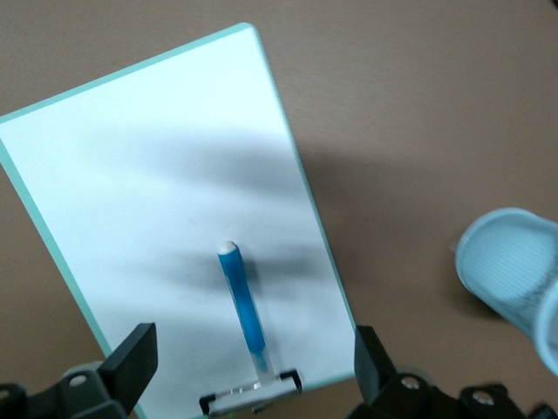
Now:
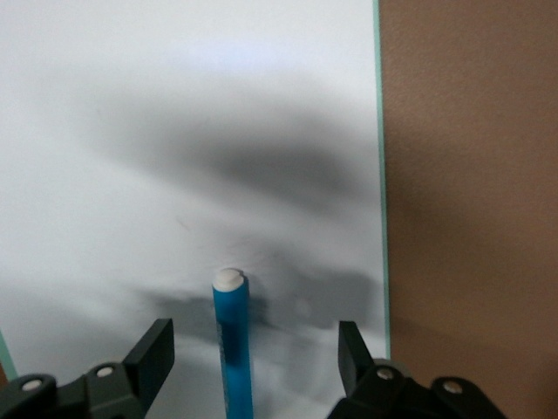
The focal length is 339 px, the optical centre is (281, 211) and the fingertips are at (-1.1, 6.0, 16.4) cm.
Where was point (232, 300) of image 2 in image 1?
[231, 260]
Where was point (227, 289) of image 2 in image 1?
[226, 252]
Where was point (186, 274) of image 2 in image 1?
[199, 250]
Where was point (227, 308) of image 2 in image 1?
[229, 265]
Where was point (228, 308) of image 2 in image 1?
[229, 265]
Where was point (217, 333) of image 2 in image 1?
[226, 281]
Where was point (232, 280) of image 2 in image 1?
[228, 247]
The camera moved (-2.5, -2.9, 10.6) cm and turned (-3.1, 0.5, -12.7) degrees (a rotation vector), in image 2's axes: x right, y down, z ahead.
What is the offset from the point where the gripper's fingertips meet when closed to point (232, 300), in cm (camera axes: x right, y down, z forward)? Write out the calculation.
Match in image 1: (231, 260)
Lens distortion: small
With the camera's turn undone = (231, 260) rotated by (3.1, -0.5, 12.7) degrees = (221, 229)
Parallax in y = 229 - 300 = -71 px
Pixels from centre = 229 - 211 = 18 px
Depth = (focal length * move down - pixels from centre * move ahead) / parallax = (339 * (-2.9) - 18 * 10.6) / (-71) = (-983.1 - 190.8) / (-71) = -1173.9 / (-71) = 16.5 cm
Right of the camera = (x - centre x) * depth / focal length = (232 - 281) * 16.5 / 339 = -2.4 cm
Down from the camera = (y - centre y) * depth / focal length = (300 - 211) * 16.5 / 339 = 4.3 cm
Offset = (right, down, depth) - fingertips = (-2.4, 4.3, 16.5) - (-1.1, 6.0, 16.4) = (-1.3, -1.7, 0.1) cm
If I closed now, would that point be between the fingertips? maybe
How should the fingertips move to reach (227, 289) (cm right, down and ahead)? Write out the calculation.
Match in image 1: (226, 252)
Lens distortion: small
With the camera's turn undone = (226, 252) rotated by (3.1, -0.5, 12.7) degrees = (218, 220)
Parallax in y = 220 - 289 = -69 px
Pixels from centre = 220 - 211 = 9 px
Depth = (focal length * move down - pixels from centre * move ahead) / parallax = (339 * (-2.9) - 9 * 10.6) / (-69) = (-983.1 - 95.4) / (-69) = -1078.5 / (-69) = 15.6 cm
Right of the camera = (x - centre x) * depth / focal length = (227 - 281) * 15.6 / 339 = -2.5 cm
Down from the camera = (y - centre y) * depth / focal length = (289 - 211) * 15.6 / 339 = 3.6 cm
Offset = (right, down, depth) - fingertips = (-2.5, 3.6, 15.6) - (-1.1, 6.0, 16.4) = (-1.4, -2.4, -0.8) cm
If I closed now, would that point be between the fingertips? no
